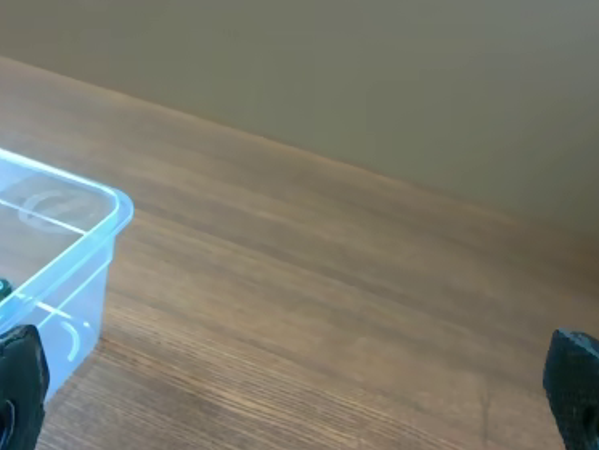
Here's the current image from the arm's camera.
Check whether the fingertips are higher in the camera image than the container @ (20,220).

no

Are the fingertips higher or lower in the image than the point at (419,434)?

higher

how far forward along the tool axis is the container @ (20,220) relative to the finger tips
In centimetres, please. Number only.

20.9

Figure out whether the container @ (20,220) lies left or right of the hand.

left

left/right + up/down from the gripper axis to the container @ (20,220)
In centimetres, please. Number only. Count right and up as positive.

(-18.4, -9.8)

